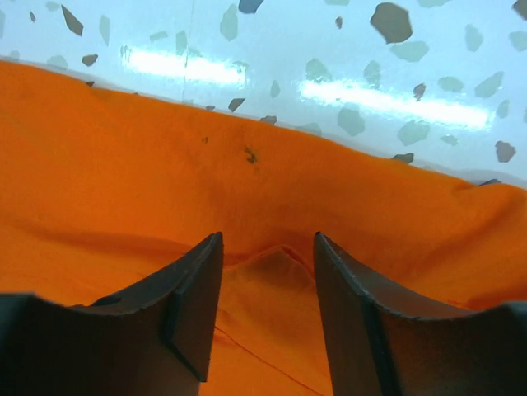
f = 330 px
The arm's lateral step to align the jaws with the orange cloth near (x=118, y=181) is 90 mm to the left.
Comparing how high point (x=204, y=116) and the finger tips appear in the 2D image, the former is higher.
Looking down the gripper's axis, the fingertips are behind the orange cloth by 52 mm.
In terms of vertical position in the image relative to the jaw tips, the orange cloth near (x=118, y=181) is further up.
